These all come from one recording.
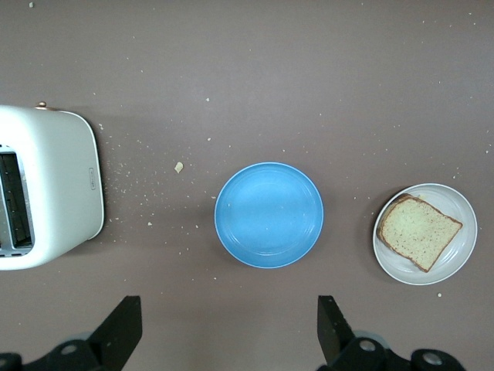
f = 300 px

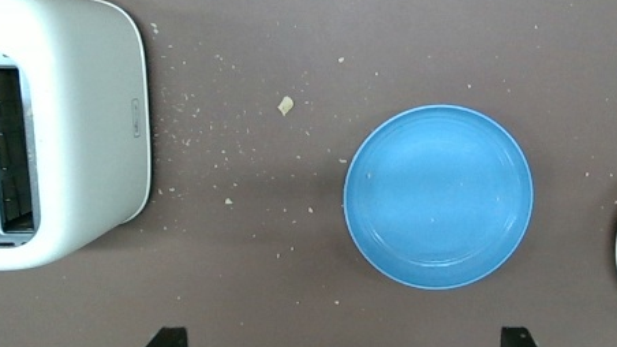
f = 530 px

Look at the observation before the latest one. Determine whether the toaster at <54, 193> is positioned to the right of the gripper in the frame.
no
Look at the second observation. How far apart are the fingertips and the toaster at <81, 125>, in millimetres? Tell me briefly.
Something like 344 mm.
